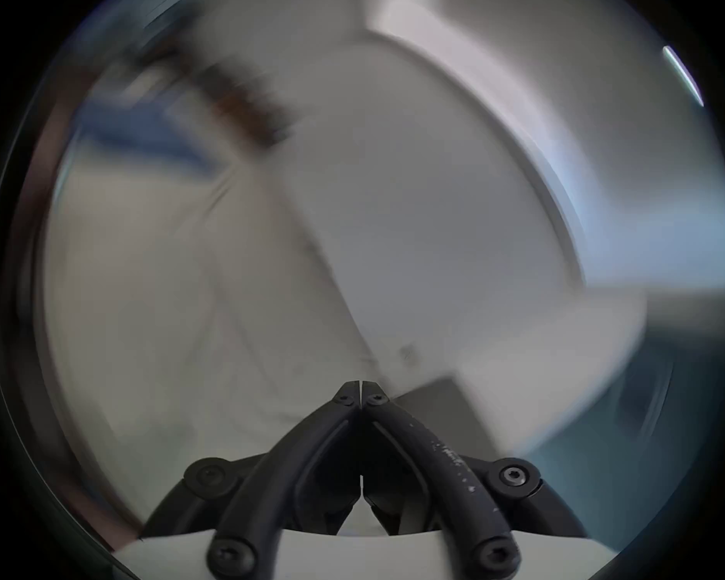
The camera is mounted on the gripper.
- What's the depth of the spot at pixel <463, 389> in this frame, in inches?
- 53.2in, roughly.
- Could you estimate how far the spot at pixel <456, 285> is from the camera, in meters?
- Looks like 1.467m.
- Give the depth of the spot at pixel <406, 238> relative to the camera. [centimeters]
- I'd say 147.5cm.
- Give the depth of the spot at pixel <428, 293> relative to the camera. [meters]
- I'd estimate 1.481m.
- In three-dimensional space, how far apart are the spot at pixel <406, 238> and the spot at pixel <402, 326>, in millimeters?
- I'd say 613mm.
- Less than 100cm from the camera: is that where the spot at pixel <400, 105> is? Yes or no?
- No.
